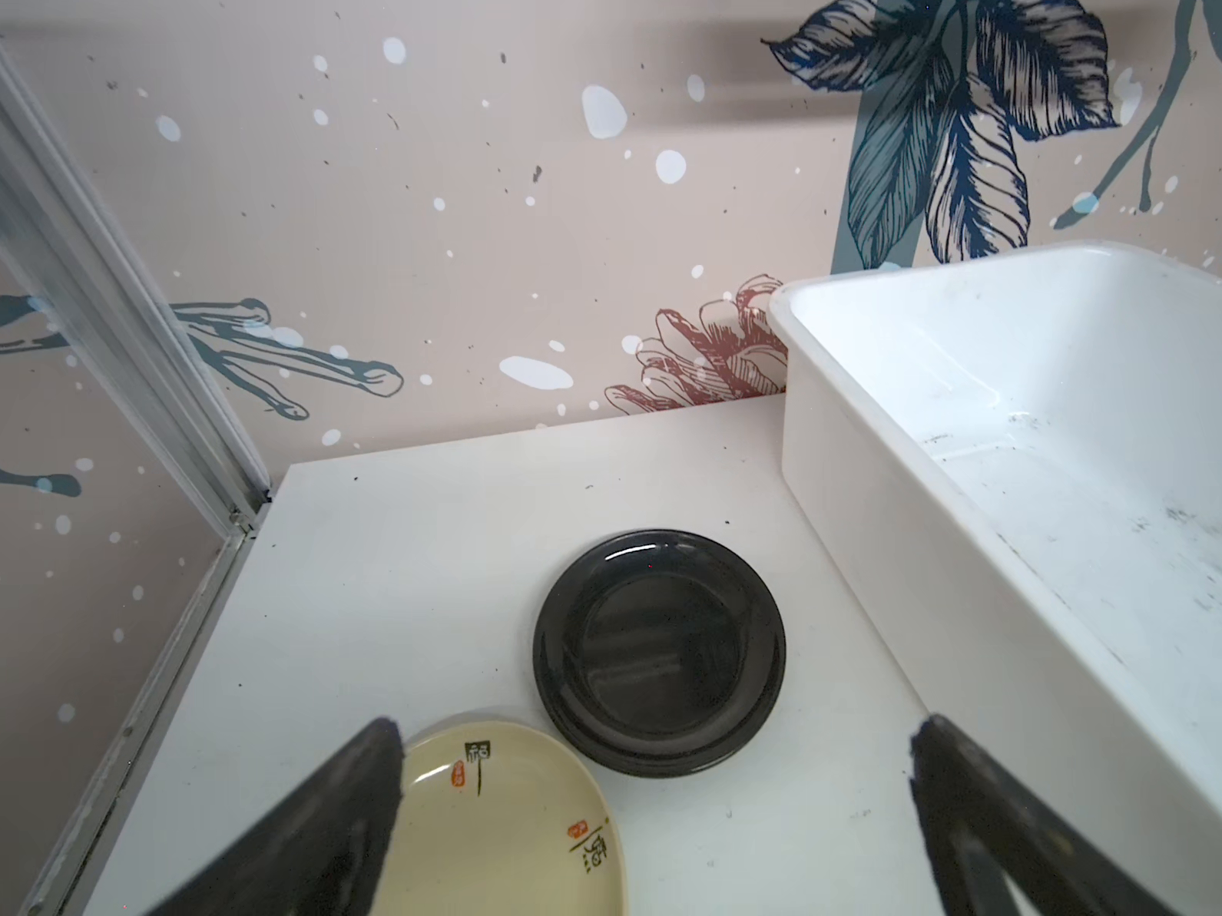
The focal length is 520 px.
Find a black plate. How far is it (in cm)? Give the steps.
Pixel: (660, 639)
Edge pixels: (534, 653), (785, 653)
Span in the image = 785 − 534 = 251 px
Actual span ≈ 14.7 cm
Distance = focal length × actual span / span in the image = 520 × 14.7 / 251 = 30.5 cm
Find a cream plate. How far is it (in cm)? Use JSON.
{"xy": [507, 831], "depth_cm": 25.6}
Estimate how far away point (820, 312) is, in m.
0.369
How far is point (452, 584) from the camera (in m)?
0.364
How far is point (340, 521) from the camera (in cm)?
40.9
